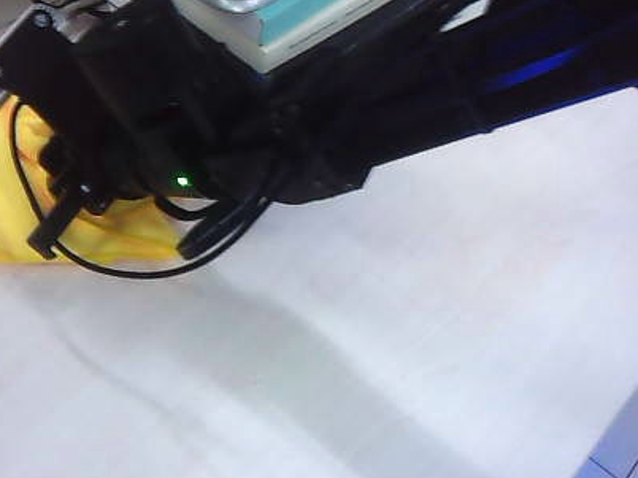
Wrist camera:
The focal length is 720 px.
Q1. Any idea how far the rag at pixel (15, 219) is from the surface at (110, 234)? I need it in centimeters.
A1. I'd say 6.5 cm.

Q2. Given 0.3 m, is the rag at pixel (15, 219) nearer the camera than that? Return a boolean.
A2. False

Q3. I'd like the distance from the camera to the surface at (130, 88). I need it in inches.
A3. Roughly 14.3 in from the viewpoint.

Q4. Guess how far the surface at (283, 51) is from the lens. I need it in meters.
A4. About 0.587 m.

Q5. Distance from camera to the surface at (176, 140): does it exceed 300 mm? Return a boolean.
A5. True

